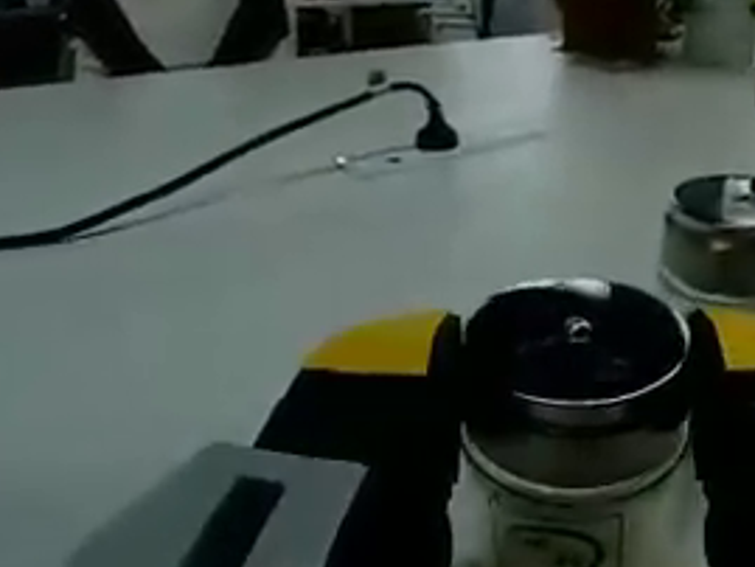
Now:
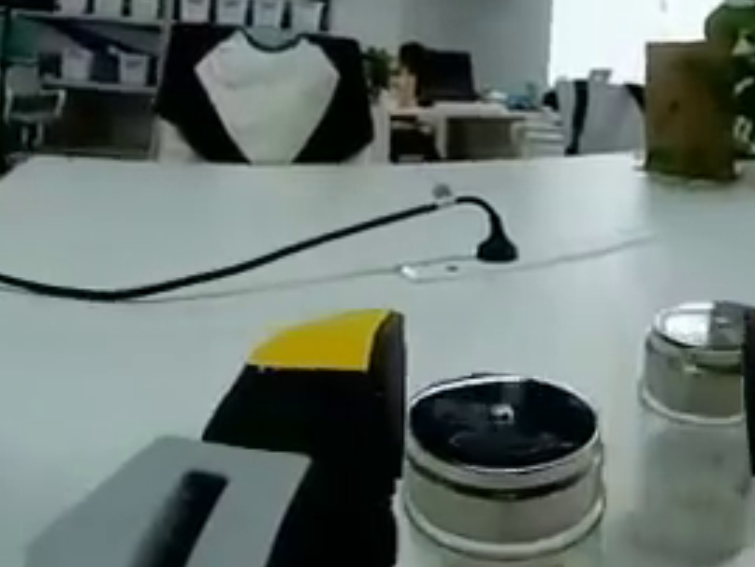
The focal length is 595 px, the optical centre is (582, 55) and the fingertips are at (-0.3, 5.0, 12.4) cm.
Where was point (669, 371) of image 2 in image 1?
[692, 250]
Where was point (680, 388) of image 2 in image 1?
[708, 268]
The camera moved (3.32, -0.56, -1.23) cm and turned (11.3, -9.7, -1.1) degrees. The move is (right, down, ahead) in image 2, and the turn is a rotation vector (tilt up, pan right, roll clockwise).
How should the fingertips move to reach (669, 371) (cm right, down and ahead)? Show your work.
In image 1: (692, 250)
Lens distortion: significant, but it mostly cancels in the depth
With the camera's turn undone = (692, 250) rotated by (-11.3, 9.7, 1.1) degrees = (811, 409)
Parallax in x = 811 - 669 = 142 px
Pixels from centre = 811 - 582 = 229 px
Depth = (focal length · move right - pixels from centre · move ahead) / parallax = (595 · 3.32 - 229 · (-1.23)) / 142 = (1975.4 - (-281.67)) / 142 = 2257.07 / 142 = 15.9 cm
Right of the camera ≈ 2.6 cm
Down from the camera ≈ 9.5 cm
Offset = (right, down, depth) - fingertips = (2.6, 9.5, 15.9) - (-0.3, 5.0, 12.4) = (2.9, 4.5, 3.5) cm
Between the fingers? no
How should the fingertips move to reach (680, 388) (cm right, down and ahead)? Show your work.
In image 1: (708, 268)
Lens distortion: significant, but it mostly cancels in the depth
With the camera's turn undone = (708, 268) rotated by (-11.3, 9.7, 1.1) degrees = (832, 434)
Parallax in x = 832 - 680 = 152 px
Pixels from centre = 832 - 582 = 250 px
Depth = (focal length · move right - pixels from centre · move ahead) / parallax = (595 · 3.32 - 250 · (-1.23)) / 152 = (1975.4 - (-307.5)) / 152 = 2282.9 / 152 = 15.0 cm
Right of the camera ≈ 2.9 cm
Down from the camera ≈ 9.6 cm
Offset = (right, down, depth) - fingertips = (2.9, 9.6, 15.0) - (-0.3, 5.0, 12.4) = (3.2, 4.6, 2.6) cm
Between the fingers? no
